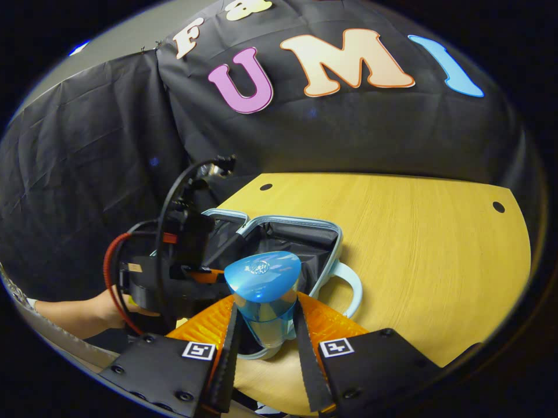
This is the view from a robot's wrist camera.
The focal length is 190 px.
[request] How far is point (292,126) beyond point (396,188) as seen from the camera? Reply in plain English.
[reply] 0.120 metres, approximately.
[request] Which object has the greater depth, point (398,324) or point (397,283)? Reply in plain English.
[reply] Looks like point (397,283).
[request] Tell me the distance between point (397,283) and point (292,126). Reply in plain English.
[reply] Estimated: 0.646 metres.
